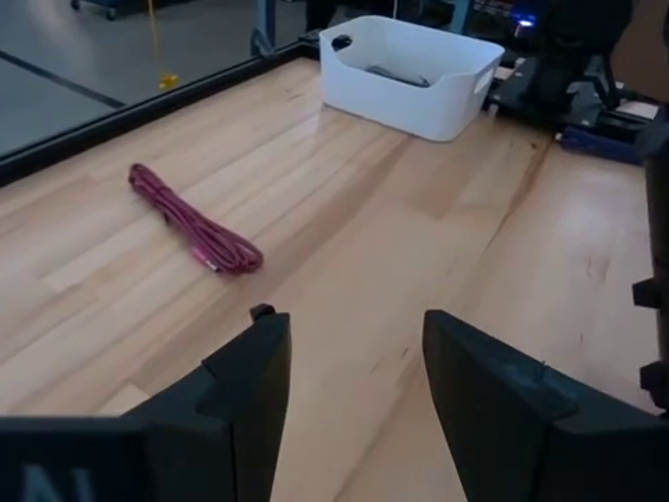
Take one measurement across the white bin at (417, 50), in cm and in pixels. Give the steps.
Real size ≈ 19.5 cm
Edge pixels: (321, 56), (483, 97)
Size in the image = √((483 - 321)² + (97 - 56)²) = 167 px
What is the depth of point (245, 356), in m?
0.078
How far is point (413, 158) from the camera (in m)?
0.487
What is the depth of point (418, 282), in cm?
34.4
